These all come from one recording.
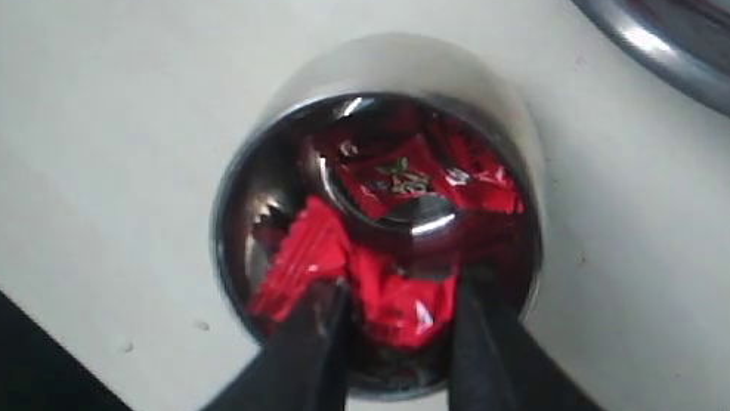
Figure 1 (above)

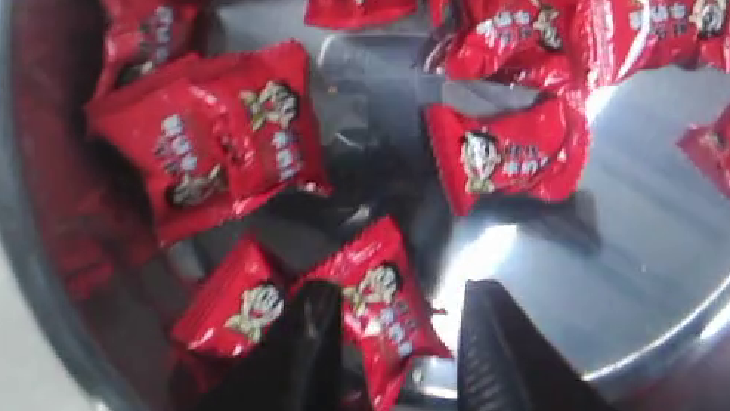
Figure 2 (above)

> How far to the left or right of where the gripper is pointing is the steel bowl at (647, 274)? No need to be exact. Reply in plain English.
My estimate is 69 mm right.
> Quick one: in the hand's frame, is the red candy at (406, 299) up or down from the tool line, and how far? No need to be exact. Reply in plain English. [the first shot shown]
About 8 mm up.
